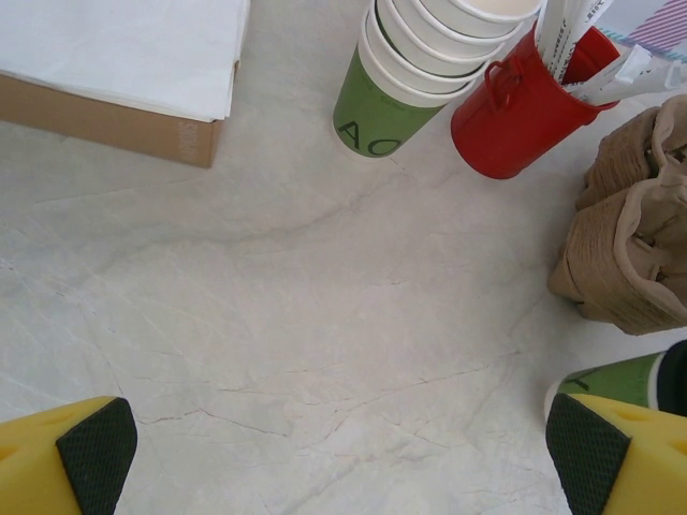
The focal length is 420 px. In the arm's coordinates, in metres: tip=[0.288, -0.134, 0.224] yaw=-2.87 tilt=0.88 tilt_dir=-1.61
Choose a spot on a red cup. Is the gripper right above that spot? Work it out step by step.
Red cup: at (519, 115)
Going straight down, the gripper lands at: (228, 421)
Gap right in the picture ≈ 0.203 m
Gap up in the picture ≈ 0.232 m
Picture right, in the arm's axes = (cos(yaw), sin(yaw)) = (cos(-2.87), sin(-2.87)) = (-0.963, -0.268)
Picture up, in the arm's axes = (-sin(yaw), cos(yaw)) = (0.268, -0.963)
Move = gap right × picture right + gap up × picture up = 0.203 × (-0.963, -0.268) + 0.232 × (0.268, -0.963) = (-0.133, -0.278) m
Target = tip + move = (0.288, -0.134) + (-0.133, -0.278) = (0.155, -0.412) m
Length of the move = √((-0.133)² + (-0.278)²) = 0.308 m
Lined up (within 0.02 m)? 0.308 ≥ 0.02, so no
